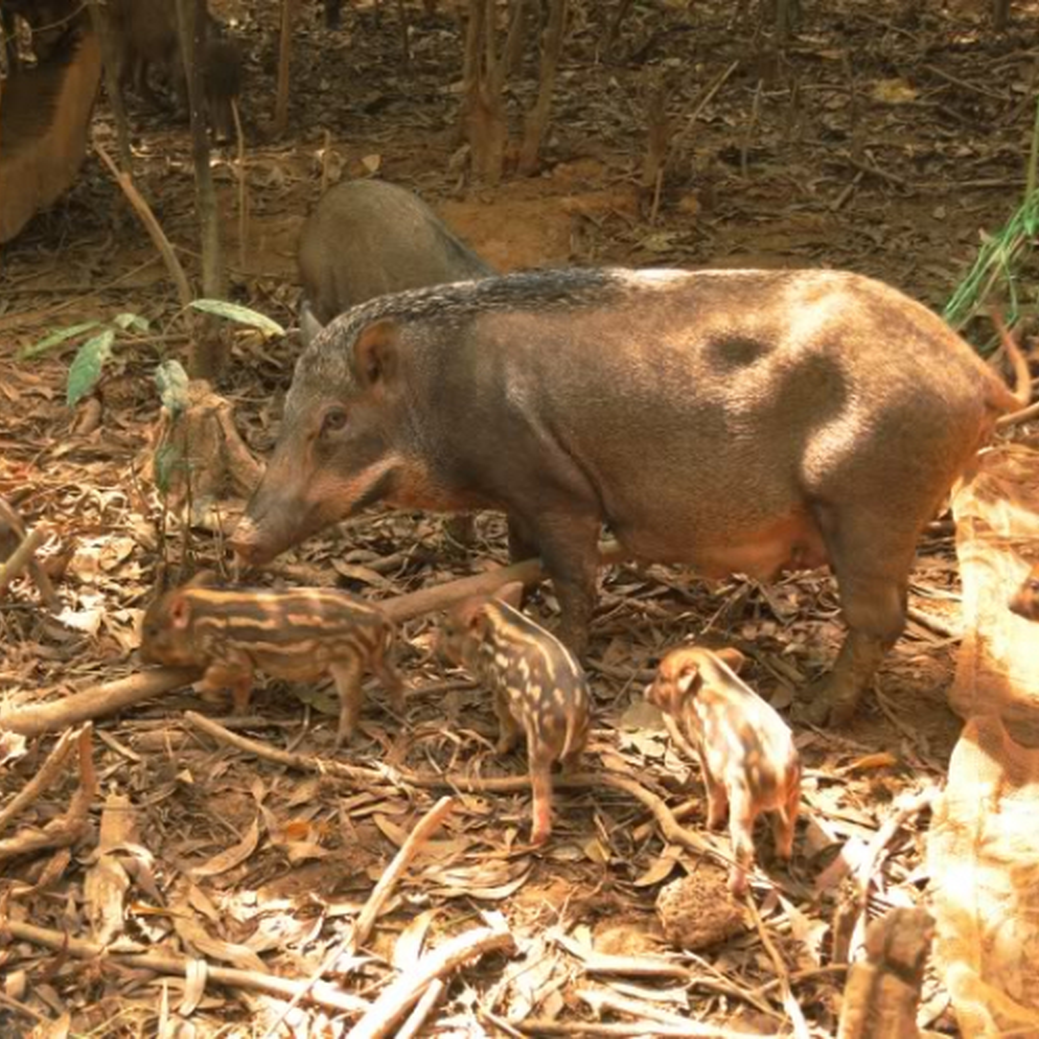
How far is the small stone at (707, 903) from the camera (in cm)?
432.8
